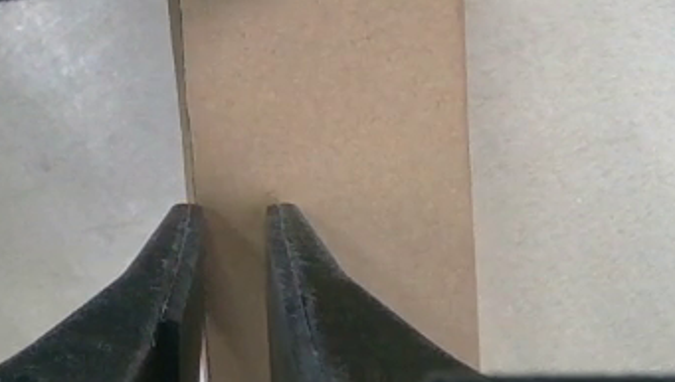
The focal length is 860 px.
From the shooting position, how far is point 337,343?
0.087m

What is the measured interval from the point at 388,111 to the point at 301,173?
1.8 cm

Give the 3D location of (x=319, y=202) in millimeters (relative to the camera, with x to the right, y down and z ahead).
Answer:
(-3, 2, 150)

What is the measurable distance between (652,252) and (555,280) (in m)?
0.027

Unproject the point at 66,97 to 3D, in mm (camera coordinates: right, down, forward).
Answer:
(-83, -28, 254)

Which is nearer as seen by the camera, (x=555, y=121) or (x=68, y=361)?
(x=68, y=361)

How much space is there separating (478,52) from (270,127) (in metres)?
0.112

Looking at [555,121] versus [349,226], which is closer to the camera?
[349,226]

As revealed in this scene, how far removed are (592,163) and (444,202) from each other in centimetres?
10.5

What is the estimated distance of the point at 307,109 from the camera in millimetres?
147

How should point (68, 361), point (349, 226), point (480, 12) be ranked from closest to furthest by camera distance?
point (68, 361) → point (349, 226) → point (480, 12)

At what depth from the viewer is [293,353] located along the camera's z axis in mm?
85

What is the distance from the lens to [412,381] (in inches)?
3.08

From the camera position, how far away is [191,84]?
0.143 meters

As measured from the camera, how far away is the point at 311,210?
0.492 feet

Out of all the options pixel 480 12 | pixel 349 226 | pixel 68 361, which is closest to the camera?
pixel 68 361

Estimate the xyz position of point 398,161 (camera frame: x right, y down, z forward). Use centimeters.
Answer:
(1.0, -0.5, 15.2)

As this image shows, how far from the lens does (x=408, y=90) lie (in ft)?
0.493

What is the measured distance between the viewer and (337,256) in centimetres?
15.2

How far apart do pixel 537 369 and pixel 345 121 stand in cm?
13.8

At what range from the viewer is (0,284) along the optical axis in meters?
0.267

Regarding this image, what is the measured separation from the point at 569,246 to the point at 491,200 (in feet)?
0.081
